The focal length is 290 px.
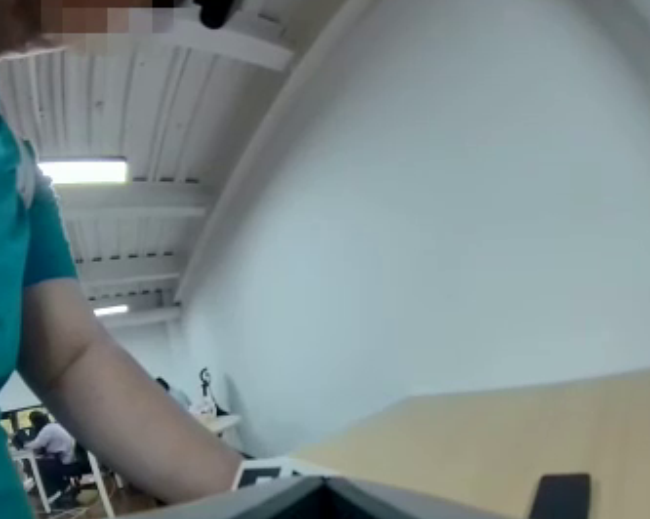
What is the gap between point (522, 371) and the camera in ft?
2.656

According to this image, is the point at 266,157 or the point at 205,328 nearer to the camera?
the point at 266,157

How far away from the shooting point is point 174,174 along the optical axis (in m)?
2.536

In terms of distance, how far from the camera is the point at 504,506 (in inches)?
10.29

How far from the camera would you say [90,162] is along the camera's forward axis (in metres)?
1.366

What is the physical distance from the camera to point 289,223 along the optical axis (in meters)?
1.830

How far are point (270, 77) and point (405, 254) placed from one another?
1.391 meters

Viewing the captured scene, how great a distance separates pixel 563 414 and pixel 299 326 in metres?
1.490

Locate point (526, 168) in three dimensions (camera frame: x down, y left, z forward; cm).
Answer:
(-30.7, -60.6, 83.0)

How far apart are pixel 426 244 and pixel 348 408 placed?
0.978 meters

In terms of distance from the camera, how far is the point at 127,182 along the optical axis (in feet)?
7.693

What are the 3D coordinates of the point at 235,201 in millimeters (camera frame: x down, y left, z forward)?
(-487, 725, 2424)

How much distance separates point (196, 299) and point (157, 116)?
7.480 feet

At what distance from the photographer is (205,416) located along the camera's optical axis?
176.4cm

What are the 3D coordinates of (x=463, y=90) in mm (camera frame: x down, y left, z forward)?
(-618, -477, 984)

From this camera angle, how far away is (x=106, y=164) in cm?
143.4

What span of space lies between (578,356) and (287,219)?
5.249 ft

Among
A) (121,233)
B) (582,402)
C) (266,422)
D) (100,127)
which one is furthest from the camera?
(121,233)

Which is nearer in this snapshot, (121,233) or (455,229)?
(455,229)

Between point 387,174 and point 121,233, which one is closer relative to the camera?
point 387,174

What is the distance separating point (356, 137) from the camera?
1396 mm

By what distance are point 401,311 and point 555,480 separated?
958 mm

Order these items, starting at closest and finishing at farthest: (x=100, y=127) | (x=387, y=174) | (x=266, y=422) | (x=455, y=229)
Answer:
1. (x=455, y=229)
2. (x=387, y=174)
3. (x=100, y=127)
4. (x=266, y=422)
